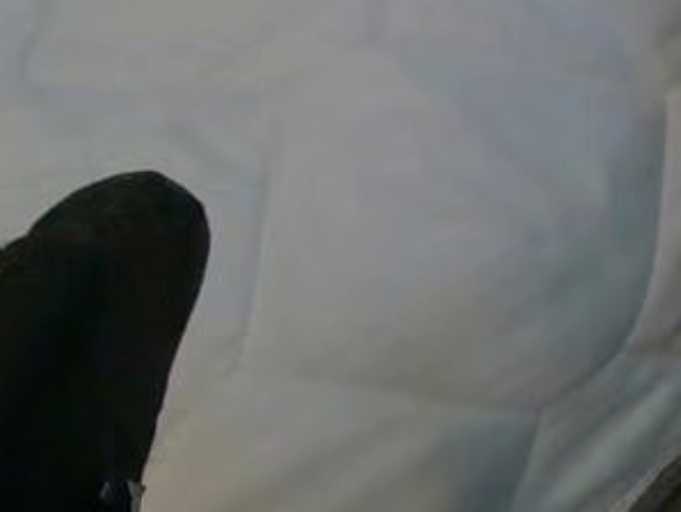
Please report the distance between the lens and the point at <641, 257>.
288 millimeters

From where this photo was taken, how far away is the point at <547, 293>?
280 millimeters

What's the distance from my viewpoint to the point at <423, 504>?
271 millimeters

